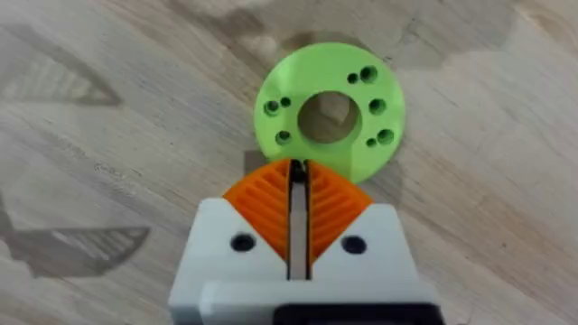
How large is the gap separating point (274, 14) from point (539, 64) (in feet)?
0.540

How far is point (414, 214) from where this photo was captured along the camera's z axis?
23.9cm

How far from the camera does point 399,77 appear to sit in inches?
8.08

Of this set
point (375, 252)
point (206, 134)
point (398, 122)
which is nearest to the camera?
point (375, 252)

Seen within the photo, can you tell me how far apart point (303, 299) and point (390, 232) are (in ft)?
0.186

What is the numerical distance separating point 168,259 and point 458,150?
0.226 m

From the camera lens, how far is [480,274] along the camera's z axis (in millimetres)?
257

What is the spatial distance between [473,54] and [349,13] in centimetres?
8.0

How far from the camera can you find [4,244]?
25.2 centimetres

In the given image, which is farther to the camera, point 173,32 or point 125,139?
point 125,139

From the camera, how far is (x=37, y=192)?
23.6 cm

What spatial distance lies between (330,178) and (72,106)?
0.172 meters

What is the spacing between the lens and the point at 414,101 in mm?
211

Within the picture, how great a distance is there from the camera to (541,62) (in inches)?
7.94

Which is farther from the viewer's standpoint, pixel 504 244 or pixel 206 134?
pixel 504 244

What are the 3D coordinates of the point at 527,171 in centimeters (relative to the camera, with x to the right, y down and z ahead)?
(16.1, 0.9, 22.6)

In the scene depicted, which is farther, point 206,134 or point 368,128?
point 206,134

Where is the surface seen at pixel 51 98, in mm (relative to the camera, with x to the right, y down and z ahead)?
(-156, -38, 212)

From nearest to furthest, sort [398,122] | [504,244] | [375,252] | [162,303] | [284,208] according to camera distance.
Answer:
[375,252]
[284,208]
[398,122]
[504,244]
[162,303]

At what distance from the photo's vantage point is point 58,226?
0.246 meters

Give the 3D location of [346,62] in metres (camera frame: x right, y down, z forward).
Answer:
(0.030, -0.053, 0.184)

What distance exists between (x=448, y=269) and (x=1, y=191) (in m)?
0.335

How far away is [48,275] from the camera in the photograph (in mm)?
262
